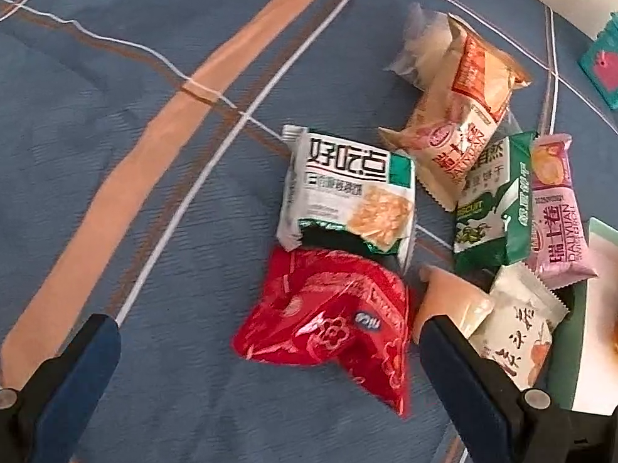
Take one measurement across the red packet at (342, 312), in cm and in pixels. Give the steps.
Physical size ≈ 4.4 cm
Endpoints: (325, 361), (363, 257)
Apparent size = sqrt((363 - 325)^2 + (361 - 257)^2) = 111 px
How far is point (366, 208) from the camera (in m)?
0.18
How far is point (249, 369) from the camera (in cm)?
16.8
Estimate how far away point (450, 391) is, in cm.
8.3
